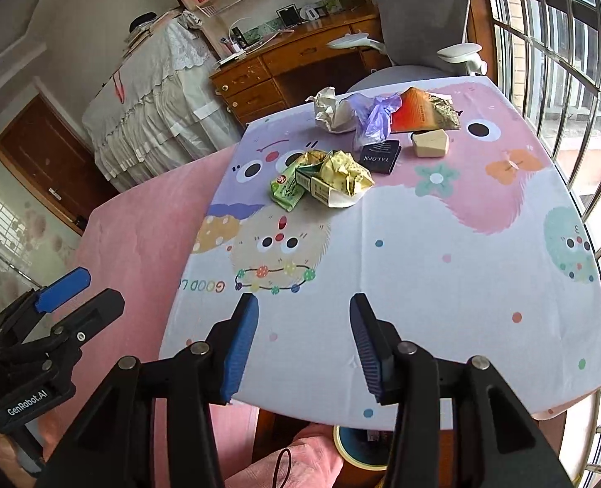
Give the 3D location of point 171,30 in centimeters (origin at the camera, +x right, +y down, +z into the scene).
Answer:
(-92.3, -147.3, 112.9)

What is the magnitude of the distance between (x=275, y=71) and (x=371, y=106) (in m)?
1.26

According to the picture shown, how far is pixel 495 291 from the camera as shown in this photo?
240 mm

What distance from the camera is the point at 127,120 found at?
1.66 meters

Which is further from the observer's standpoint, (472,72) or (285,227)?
(472,72)

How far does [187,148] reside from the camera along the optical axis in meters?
1.77

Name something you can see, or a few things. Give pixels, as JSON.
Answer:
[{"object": "brown door", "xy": [49, 156]}]

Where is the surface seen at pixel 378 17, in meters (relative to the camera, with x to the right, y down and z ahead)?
(0.415, -1.198, 0.899)

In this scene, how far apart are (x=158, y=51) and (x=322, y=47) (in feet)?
4.00

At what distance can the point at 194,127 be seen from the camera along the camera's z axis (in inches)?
64.63

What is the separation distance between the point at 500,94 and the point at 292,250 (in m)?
0.60

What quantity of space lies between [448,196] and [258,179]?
1.302ft

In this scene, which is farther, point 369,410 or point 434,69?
point 434,69

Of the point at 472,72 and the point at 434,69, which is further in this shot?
the point at 434,69

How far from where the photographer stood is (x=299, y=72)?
4.385 feet

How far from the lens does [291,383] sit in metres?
0.30

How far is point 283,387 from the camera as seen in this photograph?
29.8cm

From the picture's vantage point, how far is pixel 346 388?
26.7 centimetres
